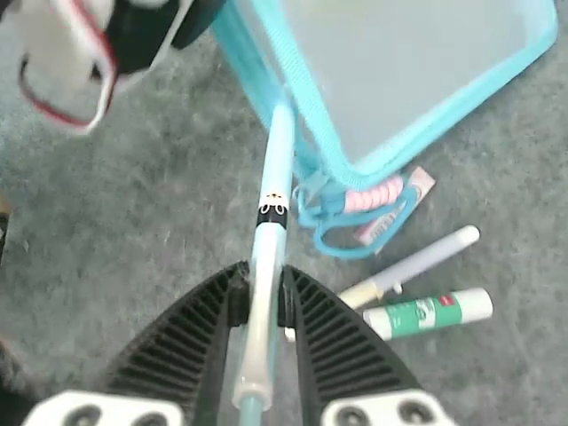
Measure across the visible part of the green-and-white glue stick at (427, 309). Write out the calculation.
Physical size ~ 1.9 cm
Opposite edges: (425, 298), (431, 329)
Apparent size = sqrt((431 - 425)**2 + (329 - 298)**2) = 32 px
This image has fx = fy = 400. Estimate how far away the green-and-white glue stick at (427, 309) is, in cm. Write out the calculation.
Distance from the camera = focal length * physical size / apparent size = 400 * 1.9 / 32 = 23.8 cm
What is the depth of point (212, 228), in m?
0.25
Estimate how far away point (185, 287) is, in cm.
24.9
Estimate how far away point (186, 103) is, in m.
0.24
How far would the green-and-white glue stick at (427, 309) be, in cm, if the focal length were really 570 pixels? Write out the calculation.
Distance from the camera = focal length * physical size / apparent size = 570 * 1.9 / 32 = 33.8 cm
